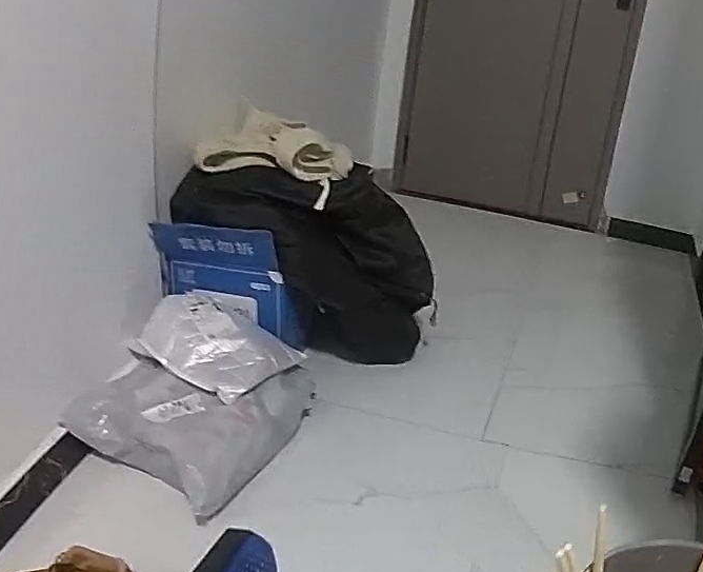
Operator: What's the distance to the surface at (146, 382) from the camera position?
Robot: 121 centimeters
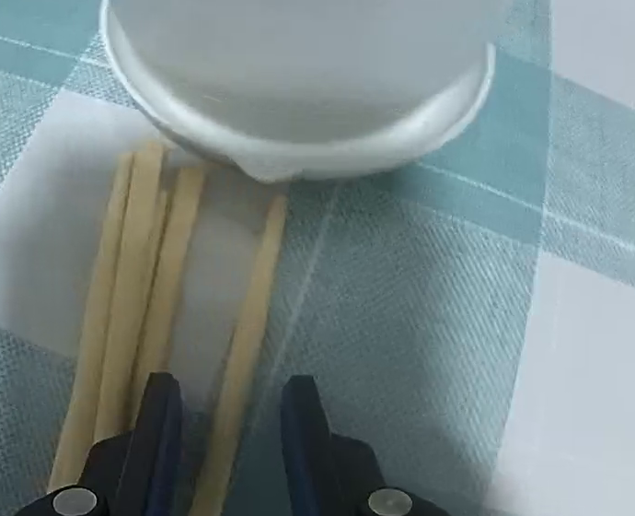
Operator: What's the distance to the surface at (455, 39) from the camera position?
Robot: 11 centimeters
